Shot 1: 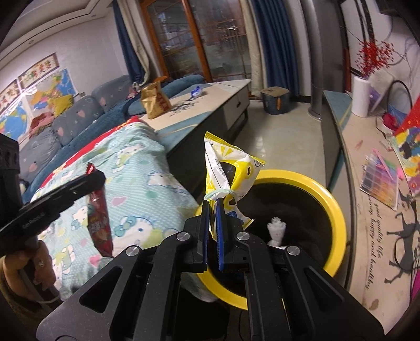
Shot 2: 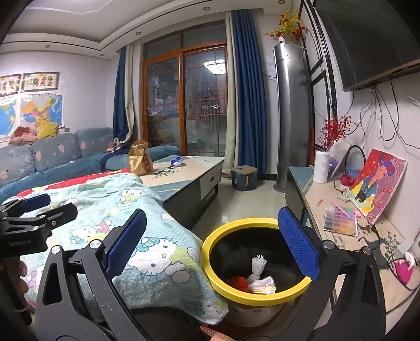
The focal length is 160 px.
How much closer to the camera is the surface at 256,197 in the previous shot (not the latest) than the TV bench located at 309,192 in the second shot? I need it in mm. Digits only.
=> 389
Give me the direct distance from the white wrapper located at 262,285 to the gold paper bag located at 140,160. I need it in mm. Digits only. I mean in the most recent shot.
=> 1122
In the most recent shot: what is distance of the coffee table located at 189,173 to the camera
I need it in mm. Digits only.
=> 1243
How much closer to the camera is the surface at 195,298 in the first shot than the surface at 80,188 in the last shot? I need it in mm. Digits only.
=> 200
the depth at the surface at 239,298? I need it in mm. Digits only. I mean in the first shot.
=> 163
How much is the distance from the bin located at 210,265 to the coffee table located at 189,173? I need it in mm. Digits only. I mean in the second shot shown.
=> 989
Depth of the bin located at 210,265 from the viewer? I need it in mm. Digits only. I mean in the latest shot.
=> 279
